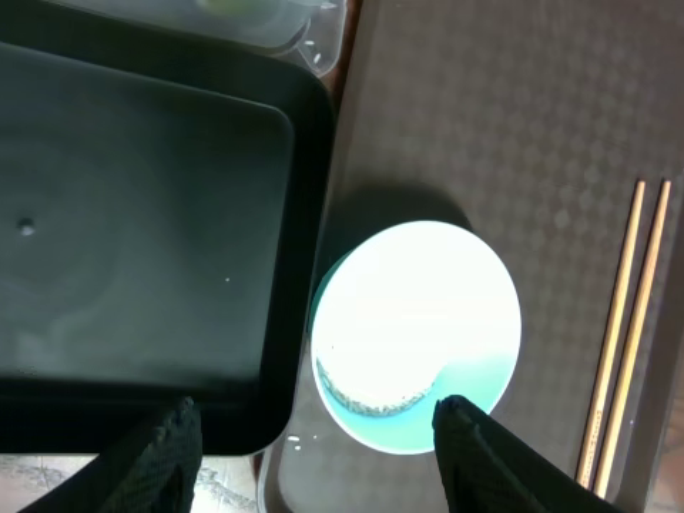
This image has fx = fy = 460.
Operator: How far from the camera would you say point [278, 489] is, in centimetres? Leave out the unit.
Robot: 26.6
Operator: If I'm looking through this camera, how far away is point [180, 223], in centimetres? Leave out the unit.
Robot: 23.7
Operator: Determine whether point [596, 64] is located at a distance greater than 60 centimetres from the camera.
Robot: No.
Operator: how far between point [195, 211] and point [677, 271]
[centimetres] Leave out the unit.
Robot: 35.8
